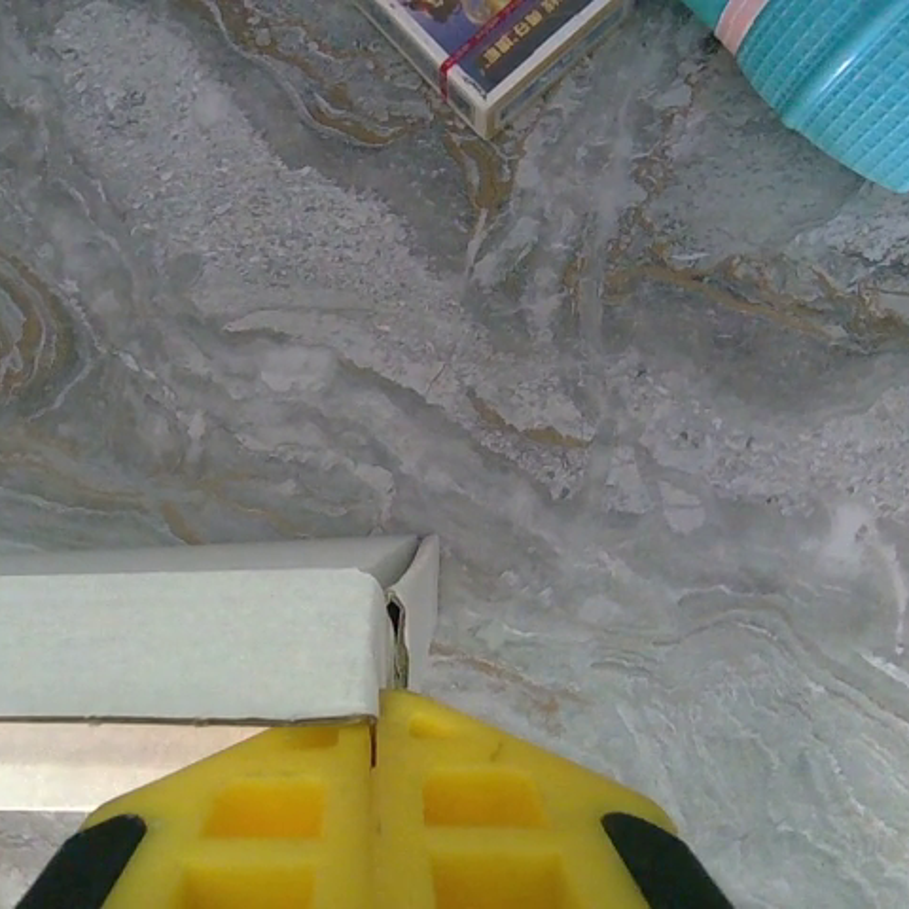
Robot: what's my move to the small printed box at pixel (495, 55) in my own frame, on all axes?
1.5 inches to the right, 3.4 inches up, 6.8 inches forward.

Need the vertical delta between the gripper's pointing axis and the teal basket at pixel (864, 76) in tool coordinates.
3.1 inches up.

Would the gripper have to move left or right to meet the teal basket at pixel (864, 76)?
Right.

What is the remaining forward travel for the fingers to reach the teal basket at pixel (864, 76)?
Around 5.3 inches.

